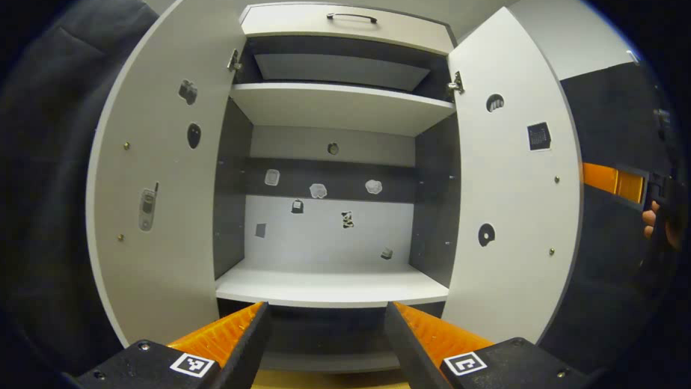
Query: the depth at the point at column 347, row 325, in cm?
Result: Its depth is about 54.6 cm.
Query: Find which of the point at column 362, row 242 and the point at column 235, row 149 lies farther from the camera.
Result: The point at column 362, row 242, it's more distant.
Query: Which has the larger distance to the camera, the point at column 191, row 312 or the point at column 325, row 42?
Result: Looks like the point at column 325, row 42.
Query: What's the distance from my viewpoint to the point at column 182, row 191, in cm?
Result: I'd say 25.9 cm.
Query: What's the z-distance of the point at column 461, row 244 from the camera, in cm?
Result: Close to 39.2 cm.
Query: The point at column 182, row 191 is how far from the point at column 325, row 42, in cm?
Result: Looks like 45.2 cm.
